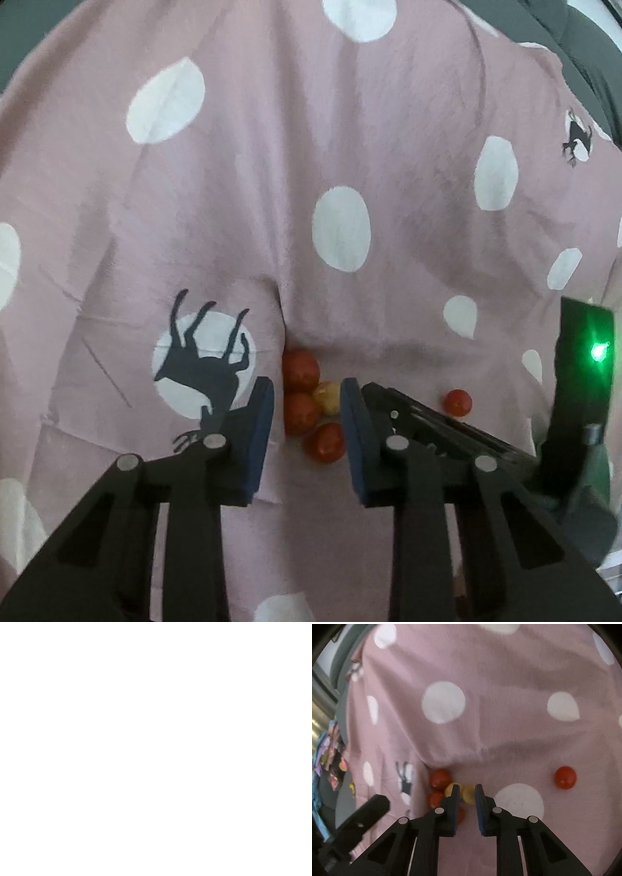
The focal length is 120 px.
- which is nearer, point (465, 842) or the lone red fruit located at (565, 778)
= lone red fruit located at (565, 778)
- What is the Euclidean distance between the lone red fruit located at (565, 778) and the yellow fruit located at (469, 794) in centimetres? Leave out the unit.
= 11.3
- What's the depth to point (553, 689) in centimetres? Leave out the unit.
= 12.8
